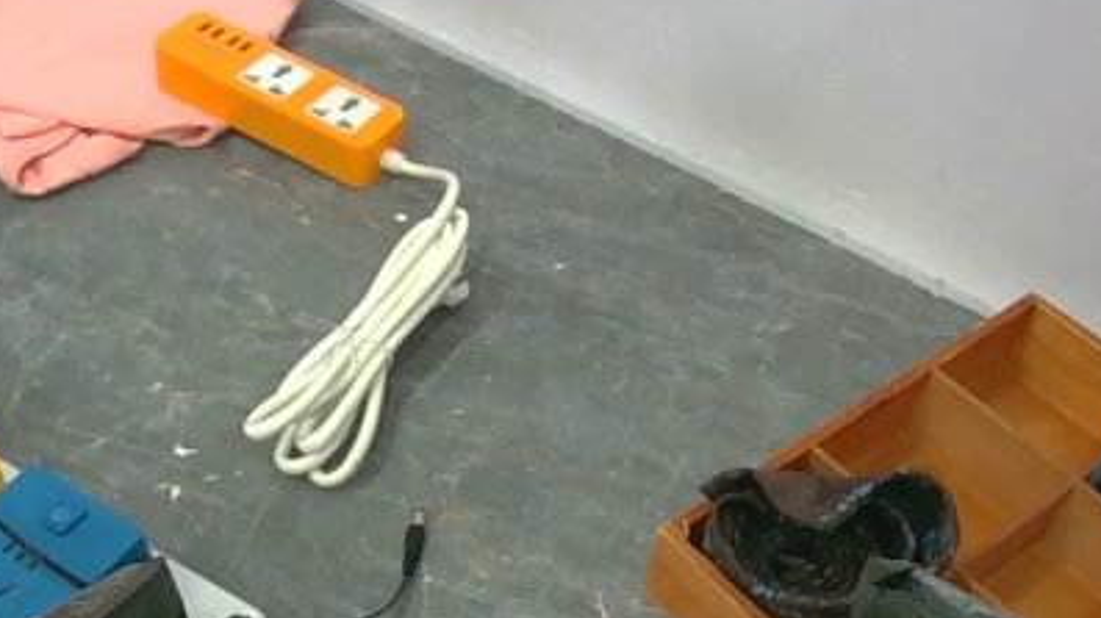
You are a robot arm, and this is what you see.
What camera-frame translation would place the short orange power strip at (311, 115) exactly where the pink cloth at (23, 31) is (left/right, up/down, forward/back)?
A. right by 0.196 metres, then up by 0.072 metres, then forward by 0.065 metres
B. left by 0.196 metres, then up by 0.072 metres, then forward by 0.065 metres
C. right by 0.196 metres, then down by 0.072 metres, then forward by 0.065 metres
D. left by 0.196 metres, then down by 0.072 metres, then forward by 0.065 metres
B.
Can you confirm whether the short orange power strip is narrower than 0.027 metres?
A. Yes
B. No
B.
